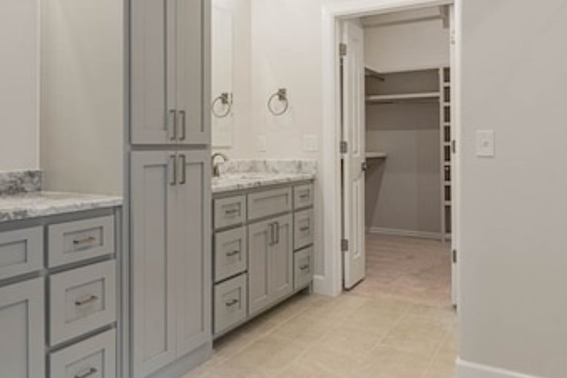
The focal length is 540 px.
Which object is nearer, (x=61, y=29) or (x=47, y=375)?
(x=47, y=375)

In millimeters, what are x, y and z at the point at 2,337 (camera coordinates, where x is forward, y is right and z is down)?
(1803, -959, 501)

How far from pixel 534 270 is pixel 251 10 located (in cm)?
280

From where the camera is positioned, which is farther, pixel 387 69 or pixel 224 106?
pixel 387 69

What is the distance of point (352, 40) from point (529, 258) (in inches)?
90.1

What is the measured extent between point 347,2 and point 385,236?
11.1ft

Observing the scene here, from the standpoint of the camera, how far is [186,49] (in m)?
2.59

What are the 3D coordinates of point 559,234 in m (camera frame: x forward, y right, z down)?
(2.42, 1.17, 0.19)

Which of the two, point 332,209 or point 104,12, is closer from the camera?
point 104,12

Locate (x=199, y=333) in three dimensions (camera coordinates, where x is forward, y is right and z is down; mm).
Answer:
(2787, -434, 731)

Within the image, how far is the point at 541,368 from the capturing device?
2.50 metres

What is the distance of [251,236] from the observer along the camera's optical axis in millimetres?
3309

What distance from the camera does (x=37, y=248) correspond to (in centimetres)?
191

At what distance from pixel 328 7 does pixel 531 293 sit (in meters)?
2.39

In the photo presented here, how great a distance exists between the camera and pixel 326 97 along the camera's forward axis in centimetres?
392

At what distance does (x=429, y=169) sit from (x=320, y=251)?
2865 mm

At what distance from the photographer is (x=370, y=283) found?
4.41 m

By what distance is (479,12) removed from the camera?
248 cm

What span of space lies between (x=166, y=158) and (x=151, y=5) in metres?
0.71

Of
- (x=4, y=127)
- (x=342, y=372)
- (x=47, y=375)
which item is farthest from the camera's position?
(x=342, y=372)

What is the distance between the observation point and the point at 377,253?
5.57 meters

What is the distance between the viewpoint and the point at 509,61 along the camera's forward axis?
245cm

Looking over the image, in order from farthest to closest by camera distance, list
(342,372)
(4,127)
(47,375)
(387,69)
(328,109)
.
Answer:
(387,69), (328,109), (342,372), (4,127), (47,375)
